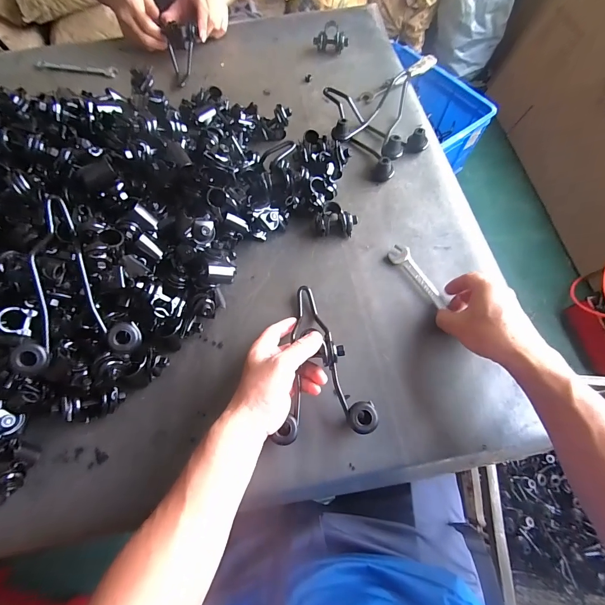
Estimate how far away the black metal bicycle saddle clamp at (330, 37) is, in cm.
63.8
